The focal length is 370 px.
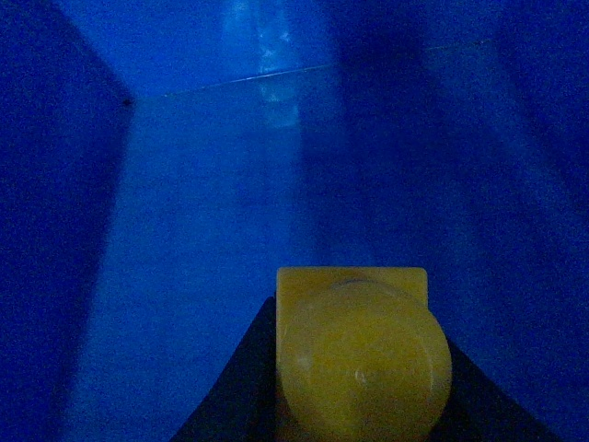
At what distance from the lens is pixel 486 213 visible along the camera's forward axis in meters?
0.22

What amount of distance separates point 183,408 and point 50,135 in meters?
0.19

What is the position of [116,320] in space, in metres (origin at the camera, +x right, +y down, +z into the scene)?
(-0.115, 0.057, 0.230)

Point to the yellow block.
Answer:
(362,354)

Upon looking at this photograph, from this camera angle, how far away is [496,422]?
0.06m

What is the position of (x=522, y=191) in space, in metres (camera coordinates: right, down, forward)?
(0.135, -0.023, 0.227)

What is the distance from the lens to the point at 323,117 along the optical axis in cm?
27.7

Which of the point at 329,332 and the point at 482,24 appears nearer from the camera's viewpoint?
the point at 329,332

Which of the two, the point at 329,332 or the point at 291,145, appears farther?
the point at 291,145

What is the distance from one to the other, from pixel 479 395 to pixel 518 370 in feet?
0.48

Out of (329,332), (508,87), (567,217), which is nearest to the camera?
(329,332)

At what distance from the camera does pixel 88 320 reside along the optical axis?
0.23 metres

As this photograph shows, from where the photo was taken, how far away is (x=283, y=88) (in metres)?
0.30

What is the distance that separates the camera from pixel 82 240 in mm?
245

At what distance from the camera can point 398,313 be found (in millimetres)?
67

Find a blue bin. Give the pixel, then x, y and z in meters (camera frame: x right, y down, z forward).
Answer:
(211, 230), at (-0.060, 0.001, 0.248)

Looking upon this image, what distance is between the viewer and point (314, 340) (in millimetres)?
68

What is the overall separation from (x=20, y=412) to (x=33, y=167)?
13.5 centimetres

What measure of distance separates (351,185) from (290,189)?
4.1 cm
